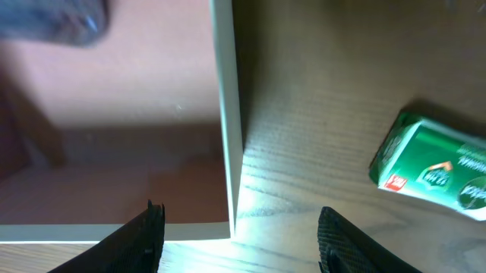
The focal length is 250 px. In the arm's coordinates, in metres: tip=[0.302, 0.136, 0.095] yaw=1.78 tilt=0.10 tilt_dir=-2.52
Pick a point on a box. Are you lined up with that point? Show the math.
Box: pixel (427, 167)
Where the gripper would land: (246, 134)
Gap right in the picture ≈ 0.125 m
Gap up in the picture ≈ -0.010 m
Picture right, in the arm's axes = (cos(yaw), sin(yaw)) = (cos(1.78), sin(1.78)) = (-0.208, 0.978)
Picture up, in the arm's axes = (-sin(yaw), cos(yaw)) = (-0.978, -0.208)
Move = gap right · picture right + gap up · picture up = 0.125 · (-0.208, 0.978) + (-0.010) · (-0.978, -0.208) = (-0.016, 0.124) m
New position = tip + move = (0.302, 0.136) + (-0.016, 0.124) = (0.286, 0.260) m
Length of the move = √((-0.016)² + 0.124²) = 0.125 m
Lined up (within 0.02 m)? 0.125 ≥ 0.02, so no
